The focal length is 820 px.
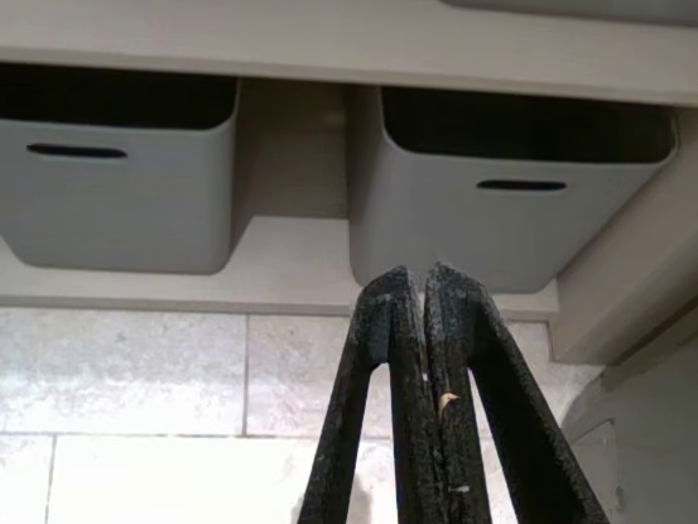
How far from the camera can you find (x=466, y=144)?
777mm

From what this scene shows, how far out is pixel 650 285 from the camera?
779 millimetres

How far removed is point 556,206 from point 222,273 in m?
0.383

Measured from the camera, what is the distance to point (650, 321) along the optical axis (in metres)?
0.834

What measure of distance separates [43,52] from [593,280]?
0.585 m

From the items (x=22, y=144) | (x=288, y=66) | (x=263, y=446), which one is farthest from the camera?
(x=263, y=446)

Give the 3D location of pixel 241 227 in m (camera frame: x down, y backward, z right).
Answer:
(-0.038, -0.966, -0.125)

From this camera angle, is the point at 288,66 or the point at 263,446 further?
the point at 263,446

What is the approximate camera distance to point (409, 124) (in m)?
0.759

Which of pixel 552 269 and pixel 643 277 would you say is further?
pixel 552 269

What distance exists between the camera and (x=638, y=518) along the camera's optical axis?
0.735 m

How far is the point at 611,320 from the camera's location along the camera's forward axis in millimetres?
860

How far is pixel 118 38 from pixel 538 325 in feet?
2.085

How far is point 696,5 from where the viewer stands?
593 millimetres

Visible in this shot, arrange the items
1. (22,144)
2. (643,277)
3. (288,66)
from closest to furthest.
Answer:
(288,66) < (22,144) < (643,277)

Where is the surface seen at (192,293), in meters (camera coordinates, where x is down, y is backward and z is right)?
(0.036, -0.928, -0.176)

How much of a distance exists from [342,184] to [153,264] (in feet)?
0.820

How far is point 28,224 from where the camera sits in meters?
0.808

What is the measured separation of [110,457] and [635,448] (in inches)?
21.05

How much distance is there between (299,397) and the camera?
3.044ft

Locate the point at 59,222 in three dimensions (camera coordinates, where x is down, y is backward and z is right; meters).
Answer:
(-0.037, -0.801, -0.279)

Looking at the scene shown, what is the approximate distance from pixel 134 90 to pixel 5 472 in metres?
0.420

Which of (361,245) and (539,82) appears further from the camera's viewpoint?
(361,245)
